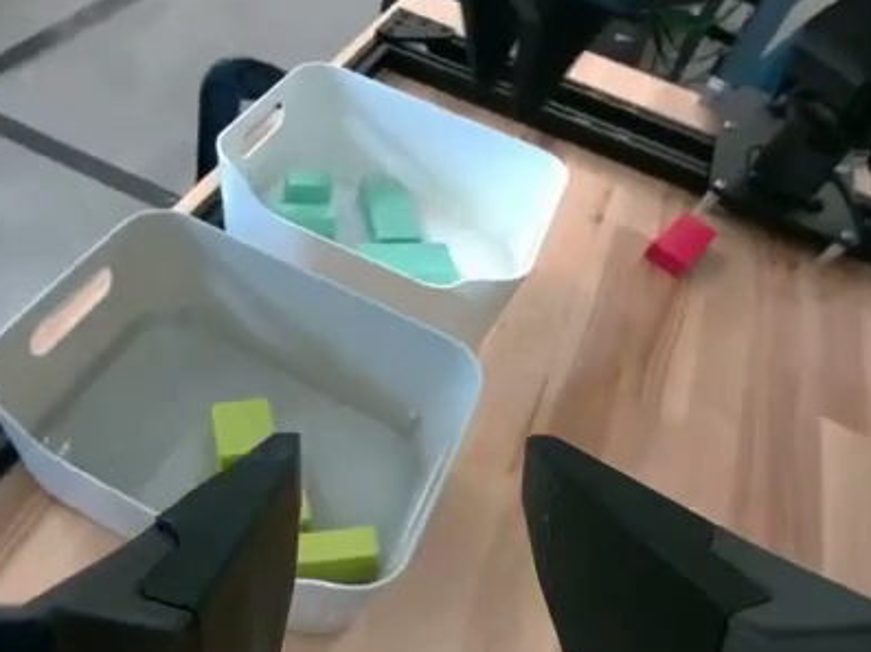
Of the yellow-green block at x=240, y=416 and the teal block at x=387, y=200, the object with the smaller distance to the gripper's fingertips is the yellow-green block.
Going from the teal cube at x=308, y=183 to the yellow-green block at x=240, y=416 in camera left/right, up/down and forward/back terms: 3cm to the left, 14cm down and 12cm back.
